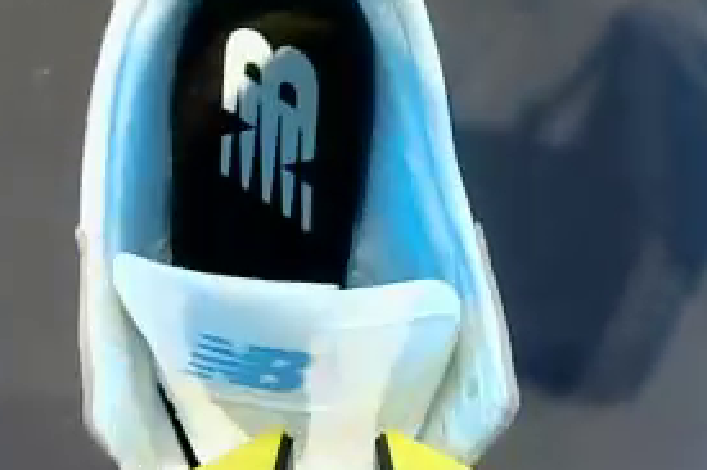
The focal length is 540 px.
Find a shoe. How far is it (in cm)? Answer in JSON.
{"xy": [309, 160], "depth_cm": 15.8}
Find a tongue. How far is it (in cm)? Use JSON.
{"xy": [332, 365], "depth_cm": 10.7}
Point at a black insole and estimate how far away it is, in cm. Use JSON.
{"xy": [276, 65], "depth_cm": 15.1}
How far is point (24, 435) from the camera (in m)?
0.207
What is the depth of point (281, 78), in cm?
15.3
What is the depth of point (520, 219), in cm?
21.3
